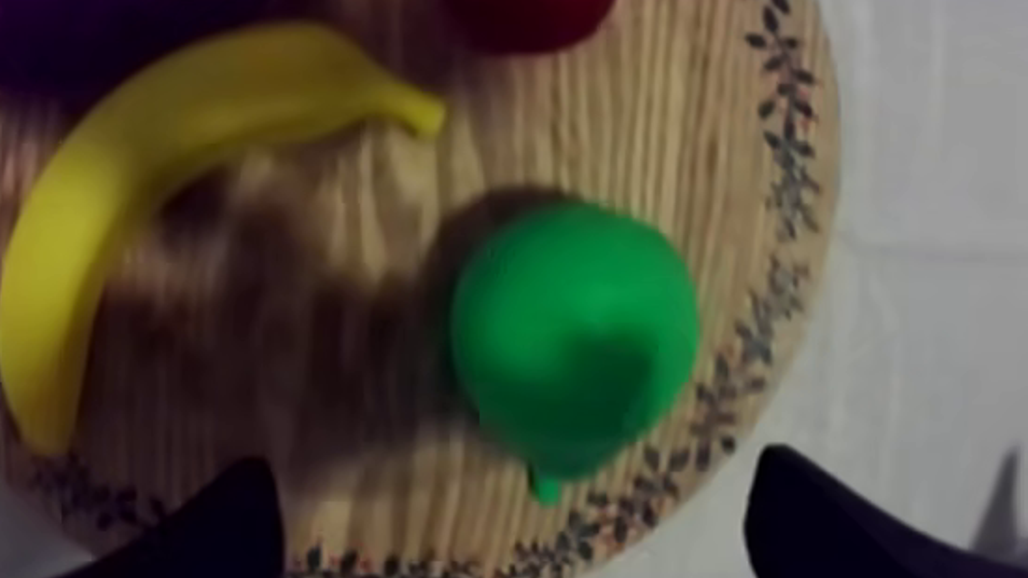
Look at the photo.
Query: What does the pear at (573, 338) measure across (metres)?
Result: About 0.069 metres.
Query: Of the pear at (573, 338) and the board at (715, 131), which one is farther from the camera?
Result: The board, by depth.
